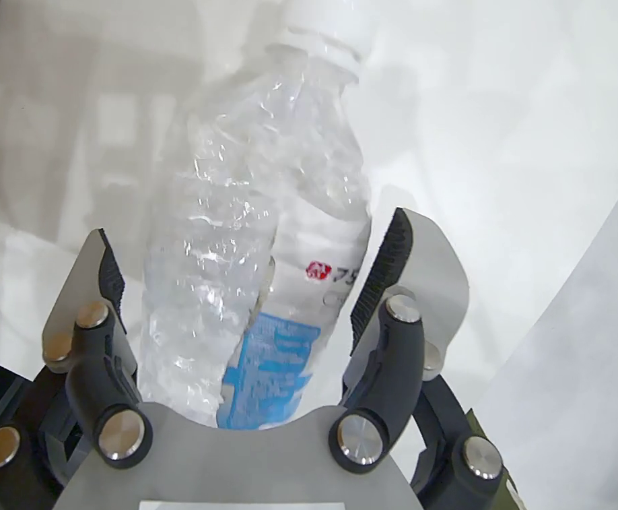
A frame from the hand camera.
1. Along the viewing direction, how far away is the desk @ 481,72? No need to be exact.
13 cm
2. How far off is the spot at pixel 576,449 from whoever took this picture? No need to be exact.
100 cm
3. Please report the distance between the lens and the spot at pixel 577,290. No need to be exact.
84 cm
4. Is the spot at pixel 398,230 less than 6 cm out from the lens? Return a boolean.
false
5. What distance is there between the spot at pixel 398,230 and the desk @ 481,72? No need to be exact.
8 cm
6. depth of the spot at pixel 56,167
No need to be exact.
14 cm
